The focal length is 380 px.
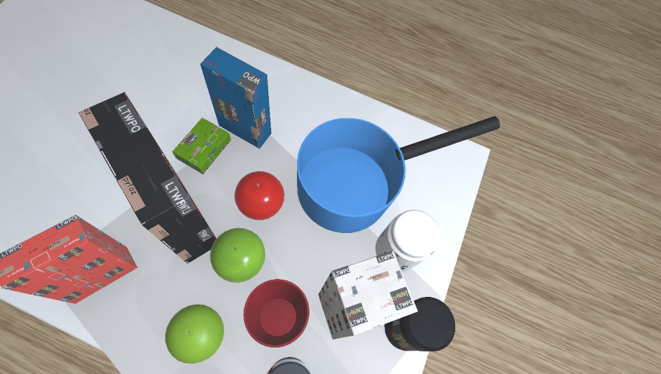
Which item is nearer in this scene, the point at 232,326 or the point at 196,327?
the point at 196,327

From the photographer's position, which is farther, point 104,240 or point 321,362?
point 321,362

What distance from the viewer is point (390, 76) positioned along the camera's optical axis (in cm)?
181.9

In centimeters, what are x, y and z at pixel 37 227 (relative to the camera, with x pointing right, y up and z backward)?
(-45.9, -6.3, -60.3)

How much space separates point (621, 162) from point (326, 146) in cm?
172.4

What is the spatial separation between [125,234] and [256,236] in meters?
0.217

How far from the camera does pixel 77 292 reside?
21.18 inches

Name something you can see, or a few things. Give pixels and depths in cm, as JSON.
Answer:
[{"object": "can", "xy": [423, 327], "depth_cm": 48.5}, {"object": "box", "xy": [65, 262], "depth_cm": 45.3}]

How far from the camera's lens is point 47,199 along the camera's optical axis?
62.1 cm

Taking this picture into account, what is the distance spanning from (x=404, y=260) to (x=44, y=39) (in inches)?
30.94

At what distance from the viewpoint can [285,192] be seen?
667 millimetres

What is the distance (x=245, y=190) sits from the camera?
58.7cm

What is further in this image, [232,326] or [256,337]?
[232,326]

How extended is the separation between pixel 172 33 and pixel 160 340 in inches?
22.89

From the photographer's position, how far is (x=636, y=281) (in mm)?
1546

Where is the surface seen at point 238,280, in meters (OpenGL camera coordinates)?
(-0.134, -0.135, -0.556)

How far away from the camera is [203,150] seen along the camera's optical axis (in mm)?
652

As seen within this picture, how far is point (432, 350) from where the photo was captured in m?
0.478
